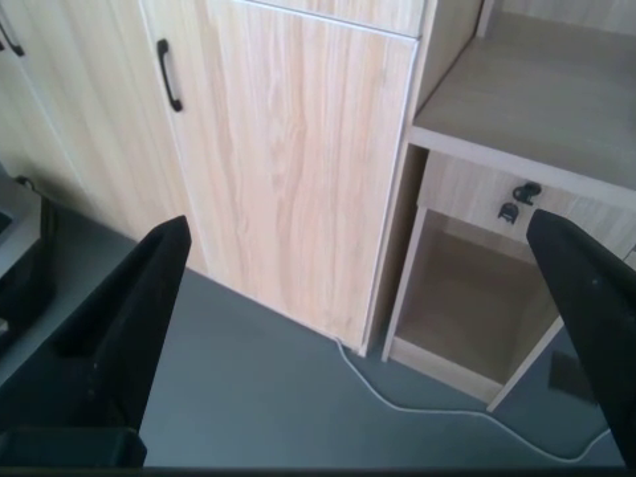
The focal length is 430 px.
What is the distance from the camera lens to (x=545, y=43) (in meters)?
0.754

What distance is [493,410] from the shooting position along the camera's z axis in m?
0.990

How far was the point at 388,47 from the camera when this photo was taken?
539 millimetres

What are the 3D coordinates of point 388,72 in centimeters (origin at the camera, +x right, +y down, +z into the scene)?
(9.1, -21.1, 55.8)

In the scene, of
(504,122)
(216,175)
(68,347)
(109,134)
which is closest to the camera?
(68,347)

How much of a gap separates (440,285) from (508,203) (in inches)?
20.13

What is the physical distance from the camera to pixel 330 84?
23.93 inches

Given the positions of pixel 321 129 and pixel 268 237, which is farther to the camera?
pixel 268 237

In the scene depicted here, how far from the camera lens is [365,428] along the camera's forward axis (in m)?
0.975

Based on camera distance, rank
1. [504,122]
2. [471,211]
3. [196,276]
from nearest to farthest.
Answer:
1. [504,122]
2. [471,211]
3. [196,276]

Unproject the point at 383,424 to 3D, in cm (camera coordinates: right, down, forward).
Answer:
(15.0, 42.8, 98.2)

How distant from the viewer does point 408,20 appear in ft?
1.669

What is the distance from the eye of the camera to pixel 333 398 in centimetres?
101.6

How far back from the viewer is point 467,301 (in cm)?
105.6

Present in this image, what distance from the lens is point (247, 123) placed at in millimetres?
727

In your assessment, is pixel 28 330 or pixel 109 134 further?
pixel 28 330

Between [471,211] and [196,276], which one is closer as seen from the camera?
[471,211]

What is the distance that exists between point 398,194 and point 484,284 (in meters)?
0.529

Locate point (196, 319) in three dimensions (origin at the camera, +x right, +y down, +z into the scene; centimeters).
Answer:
(-31.5, 21.5, 112.3)

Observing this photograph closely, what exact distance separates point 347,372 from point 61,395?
3.393 feet

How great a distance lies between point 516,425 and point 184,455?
73.9 cm

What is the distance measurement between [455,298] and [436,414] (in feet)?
0.896

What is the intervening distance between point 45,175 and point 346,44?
3.404 feet
